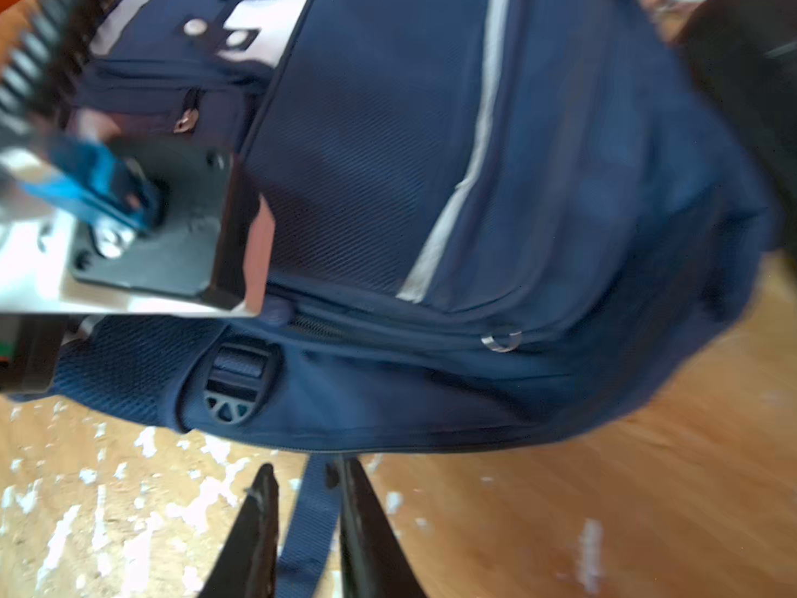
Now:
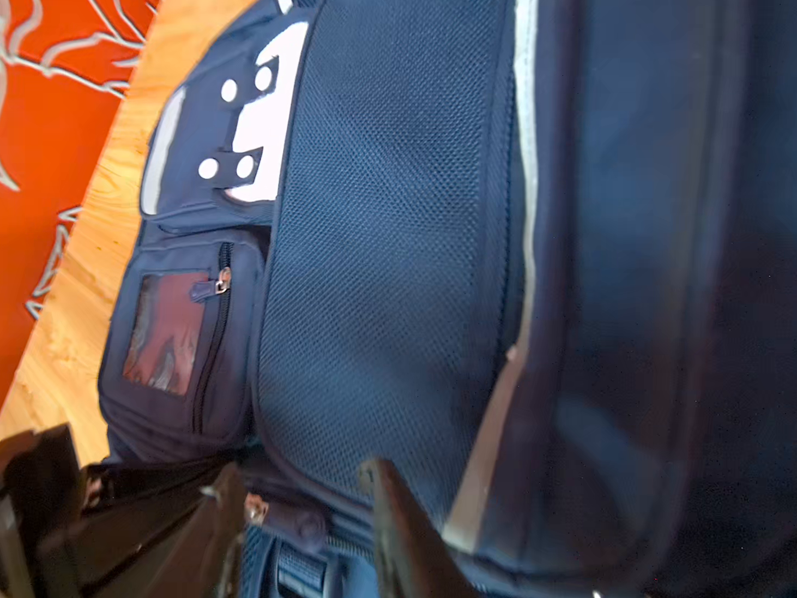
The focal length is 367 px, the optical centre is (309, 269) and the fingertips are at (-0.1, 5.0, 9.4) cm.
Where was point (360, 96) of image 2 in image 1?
[367, 16]
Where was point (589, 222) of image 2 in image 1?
[517, 115]
